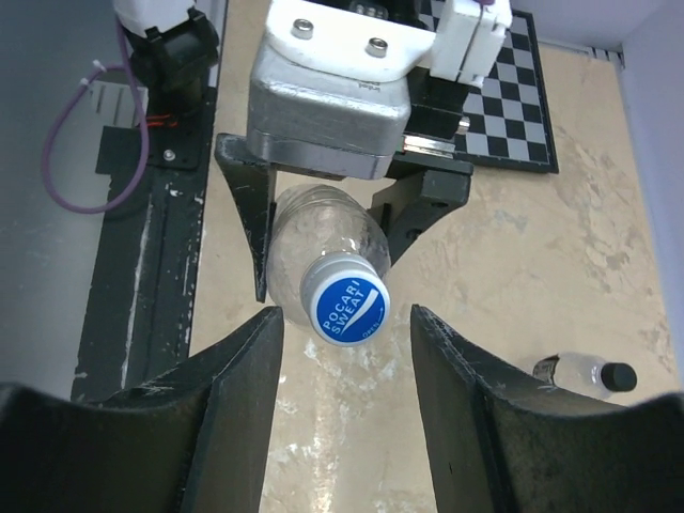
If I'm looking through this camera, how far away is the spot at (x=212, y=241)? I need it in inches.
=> 20.4 inches
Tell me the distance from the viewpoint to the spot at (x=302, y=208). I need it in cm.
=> 19.5 centimeters
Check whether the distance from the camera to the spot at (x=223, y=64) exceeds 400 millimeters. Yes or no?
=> yes
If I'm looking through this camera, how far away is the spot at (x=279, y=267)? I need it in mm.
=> 196 millimeters
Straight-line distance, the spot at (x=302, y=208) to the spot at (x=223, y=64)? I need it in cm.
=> 49.4 centimeters
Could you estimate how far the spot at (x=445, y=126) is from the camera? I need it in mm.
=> 121 millimeters
